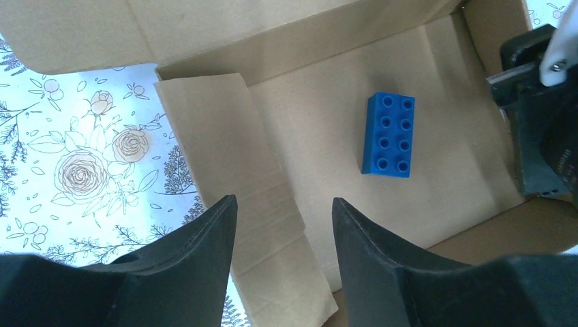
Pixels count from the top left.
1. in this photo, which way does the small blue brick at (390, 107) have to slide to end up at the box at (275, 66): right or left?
Left
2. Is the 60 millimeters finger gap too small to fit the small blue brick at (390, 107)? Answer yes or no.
No
